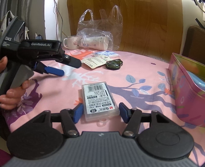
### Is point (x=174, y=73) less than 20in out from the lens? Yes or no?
Yes

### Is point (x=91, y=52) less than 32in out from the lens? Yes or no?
Yes

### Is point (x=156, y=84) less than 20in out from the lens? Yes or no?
Yes

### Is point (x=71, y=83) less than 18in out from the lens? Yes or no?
Yes

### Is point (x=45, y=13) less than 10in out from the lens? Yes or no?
No

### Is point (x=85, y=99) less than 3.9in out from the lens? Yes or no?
No

